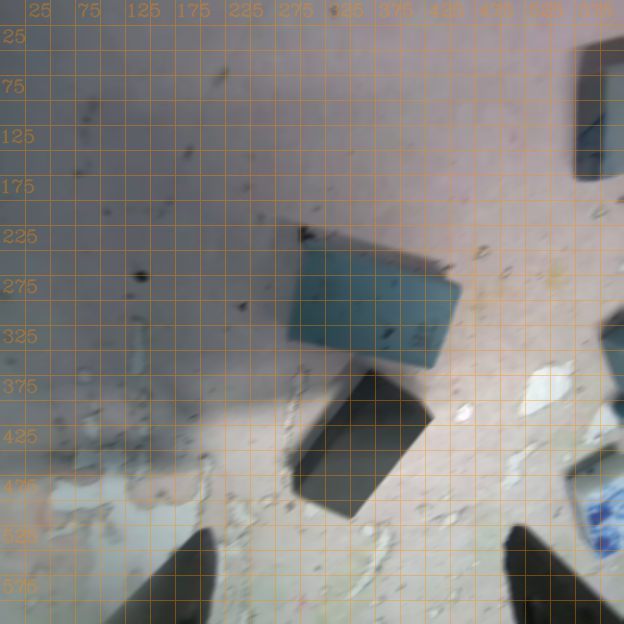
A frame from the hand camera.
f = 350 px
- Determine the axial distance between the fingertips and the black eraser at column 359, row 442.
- About 0.7 in.
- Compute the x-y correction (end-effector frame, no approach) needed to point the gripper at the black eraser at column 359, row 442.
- 0.0 in left, 0.5 in up.
